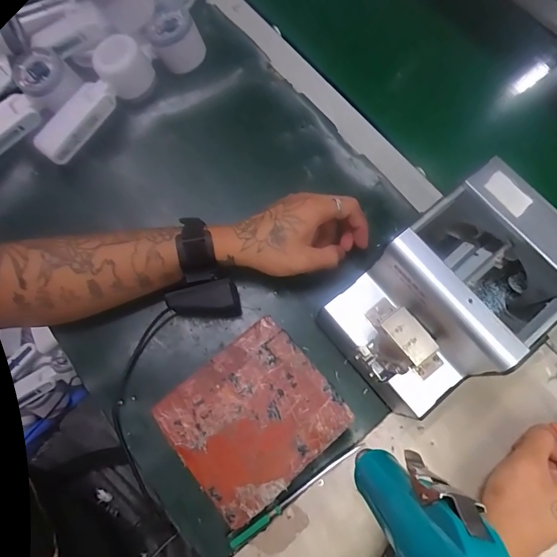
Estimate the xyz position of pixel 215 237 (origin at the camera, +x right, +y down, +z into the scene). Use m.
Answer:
(-0.062, -0.040, 0.390)

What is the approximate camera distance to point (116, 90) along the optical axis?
0.462 m

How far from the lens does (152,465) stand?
384 mm

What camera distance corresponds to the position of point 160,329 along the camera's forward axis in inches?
16.45

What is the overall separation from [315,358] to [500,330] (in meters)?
0.186

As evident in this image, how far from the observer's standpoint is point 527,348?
0.899ft

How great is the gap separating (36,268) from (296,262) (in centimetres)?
24.0

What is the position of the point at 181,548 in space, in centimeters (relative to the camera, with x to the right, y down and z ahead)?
(-11.8, 32.6, 47.6)

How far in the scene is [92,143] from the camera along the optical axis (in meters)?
0.467

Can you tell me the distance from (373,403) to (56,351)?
541 mm

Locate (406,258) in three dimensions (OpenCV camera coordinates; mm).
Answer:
(96, -15, 295)

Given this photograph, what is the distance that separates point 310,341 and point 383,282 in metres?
0.106

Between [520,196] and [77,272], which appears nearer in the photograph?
[520,196]

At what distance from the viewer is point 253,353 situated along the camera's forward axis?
0.374m

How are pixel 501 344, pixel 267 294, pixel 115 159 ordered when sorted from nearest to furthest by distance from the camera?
pixel 501 344 < pixel 267 294 < pixel 115 159

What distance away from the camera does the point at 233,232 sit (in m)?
0.389

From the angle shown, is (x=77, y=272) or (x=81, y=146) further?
(x=81, y=146)

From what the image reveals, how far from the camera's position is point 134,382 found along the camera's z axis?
403 mm

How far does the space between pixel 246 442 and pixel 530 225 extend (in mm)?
293

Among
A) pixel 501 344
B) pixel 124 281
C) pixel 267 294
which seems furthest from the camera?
pixel 267 294

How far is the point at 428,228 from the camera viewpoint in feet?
1.124

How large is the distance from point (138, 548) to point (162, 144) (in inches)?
18.19

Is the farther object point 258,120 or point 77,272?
point 258,120
